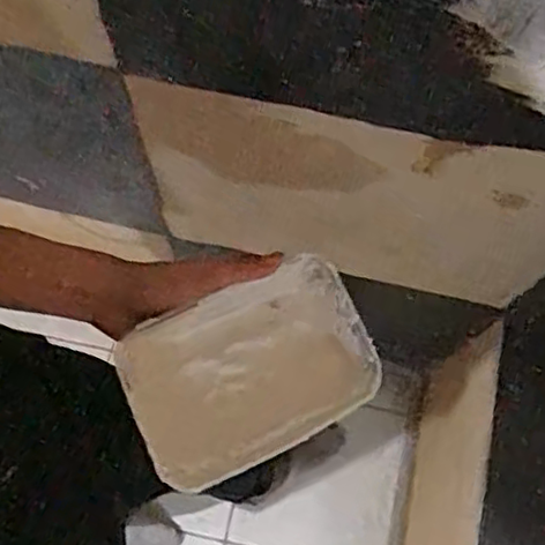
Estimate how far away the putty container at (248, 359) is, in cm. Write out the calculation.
Opposite edges: (136, 424), (364, 324)
Real size ≈ 17.8 cm
Apparent size = √((364 - 136)² + (424 - 324)²) = 249 px
Focal length ≈ 740 px
Depth = focal length × real size / apparent size = 740 × 17.8 / 249 = 52.9 cm
